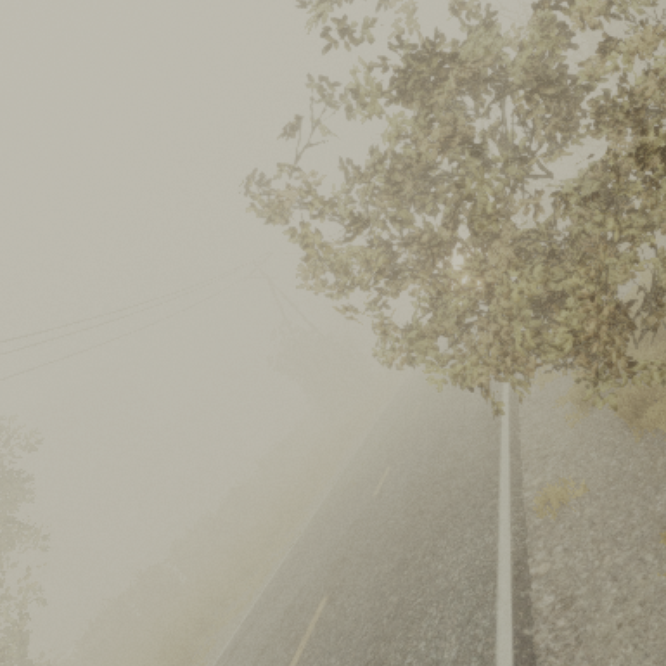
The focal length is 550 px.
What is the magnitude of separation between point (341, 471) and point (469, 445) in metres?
9.58

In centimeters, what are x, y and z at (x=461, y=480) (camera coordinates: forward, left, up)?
(971, -224, -247)

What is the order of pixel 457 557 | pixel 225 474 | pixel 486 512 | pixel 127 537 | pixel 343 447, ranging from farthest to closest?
pixel 225 474 > pixel 127 537 > pixel 343 447 > pixel 486 512 > pixel 457 557

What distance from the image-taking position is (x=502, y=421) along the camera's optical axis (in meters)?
10.9

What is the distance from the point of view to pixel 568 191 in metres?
4.98

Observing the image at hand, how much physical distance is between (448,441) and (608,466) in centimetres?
554

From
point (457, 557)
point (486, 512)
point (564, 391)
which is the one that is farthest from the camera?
point (564, 391)

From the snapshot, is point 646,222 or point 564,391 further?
point 564,391

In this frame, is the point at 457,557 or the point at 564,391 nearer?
the point at 457,557

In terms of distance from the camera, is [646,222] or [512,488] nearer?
[646,222]

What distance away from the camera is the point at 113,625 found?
79.4 ft

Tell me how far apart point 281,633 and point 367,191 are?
299 inches

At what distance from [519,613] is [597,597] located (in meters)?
0.82

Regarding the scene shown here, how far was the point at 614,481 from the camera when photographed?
6419 mm

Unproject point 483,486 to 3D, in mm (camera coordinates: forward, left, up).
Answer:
(8778, -2375, -2344)

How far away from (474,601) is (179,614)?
53.5ft

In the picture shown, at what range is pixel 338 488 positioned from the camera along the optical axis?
56.9 feet

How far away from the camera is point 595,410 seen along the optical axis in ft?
27.6

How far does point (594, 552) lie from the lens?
5.67 metres
